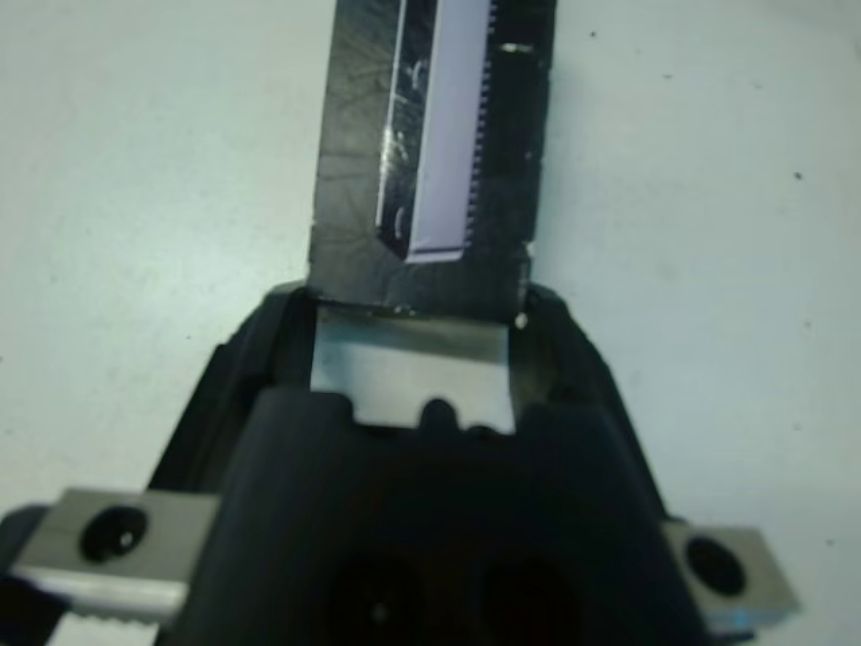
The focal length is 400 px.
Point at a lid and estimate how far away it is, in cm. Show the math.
Pixel: (432, 135)
Edge pixels: (322, 143), (539, 163)
Size in the image = √((539 - 322)² + (163 - 143)²) = 218 px
Real size ≈ 5.4 cm
Distance = focal length · real size / size in the image = 400 · 5.4 / 218 = 9.9 cm
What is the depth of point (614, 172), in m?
0.140
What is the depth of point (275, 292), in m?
0.093
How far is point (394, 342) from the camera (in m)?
0.126
